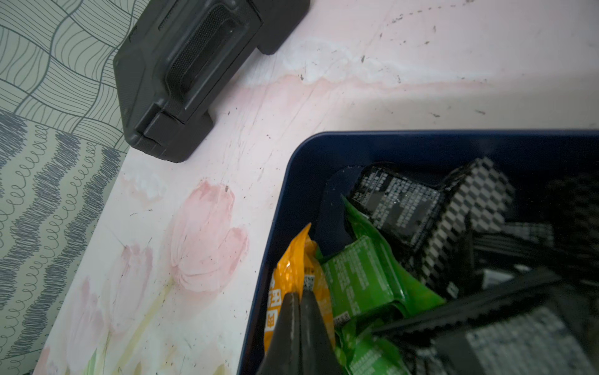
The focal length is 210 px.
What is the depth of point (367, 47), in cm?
17.7
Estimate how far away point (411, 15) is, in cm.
16.5
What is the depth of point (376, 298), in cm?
10.2
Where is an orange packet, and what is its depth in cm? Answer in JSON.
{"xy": [298, 274], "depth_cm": 8.9}
